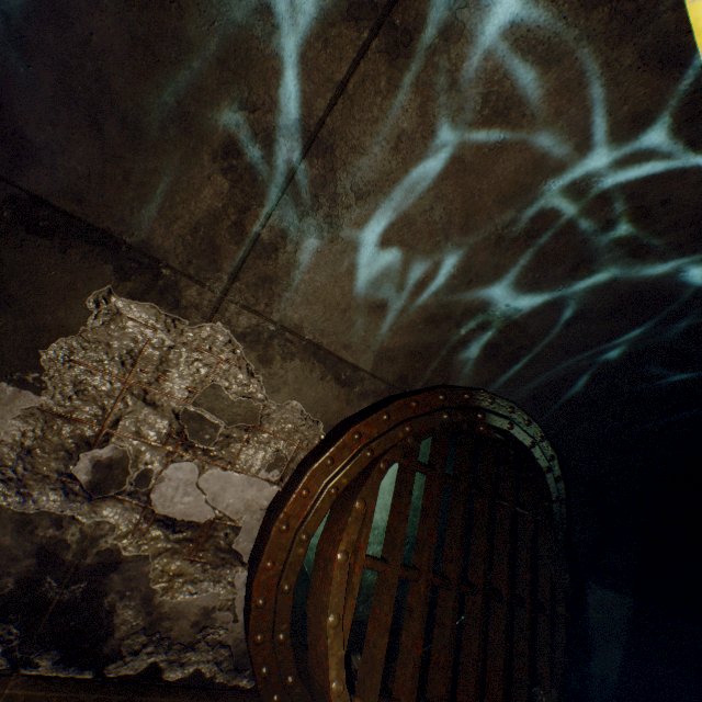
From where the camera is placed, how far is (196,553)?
7.84 ft

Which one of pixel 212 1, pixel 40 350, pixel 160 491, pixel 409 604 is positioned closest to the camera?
pixel 212 1

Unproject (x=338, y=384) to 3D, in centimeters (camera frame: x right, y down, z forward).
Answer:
(-9, 25, 259)

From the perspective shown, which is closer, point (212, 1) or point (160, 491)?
point (212, 1)

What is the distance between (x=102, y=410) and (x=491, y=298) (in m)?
2.61

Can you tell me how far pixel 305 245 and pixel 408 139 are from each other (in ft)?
2.64

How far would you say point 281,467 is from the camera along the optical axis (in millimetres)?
2545

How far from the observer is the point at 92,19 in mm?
1523

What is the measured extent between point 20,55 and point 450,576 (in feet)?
12.8

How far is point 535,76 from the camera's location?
1.54m

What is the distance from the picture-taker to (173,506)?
230 cm

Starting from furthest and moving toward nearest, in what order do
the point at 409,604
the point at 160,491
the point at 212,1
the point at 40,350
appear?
the point at 409,604, the point at 160,491, the point at 40,350, the point at 212,1

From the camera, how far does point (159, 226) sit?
6.46ft

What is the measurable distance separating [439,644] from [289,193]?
3.15 m

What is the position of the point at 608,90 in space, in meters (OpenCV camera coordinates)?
(1.12, -1.14, 1.53)

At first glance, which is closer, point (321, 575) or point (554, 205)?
point (554, 205)

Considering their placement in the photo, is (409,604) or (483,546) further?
(483,546)

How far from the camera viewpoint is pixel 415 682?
2.22m

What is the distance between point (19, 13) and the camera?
1.51m

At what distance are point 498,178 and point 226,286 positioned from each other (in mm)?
1689

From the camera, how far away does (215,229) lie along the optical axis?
2.04 m

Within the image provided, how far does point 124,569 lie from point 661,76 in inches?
149

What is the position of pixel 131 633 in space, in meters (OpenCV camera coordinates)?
(-1.43, 1.83, 2.28)
